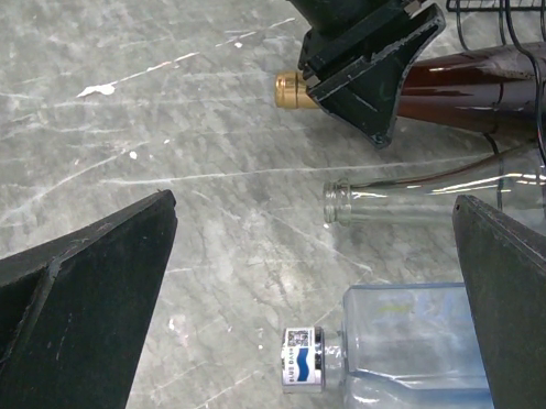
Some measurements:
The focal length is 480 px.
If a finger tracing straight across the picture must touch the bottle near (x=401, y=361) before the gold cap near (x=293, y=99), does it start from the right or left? right
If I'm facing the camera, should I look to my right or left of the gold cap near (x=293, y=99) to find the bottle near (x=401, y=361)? left
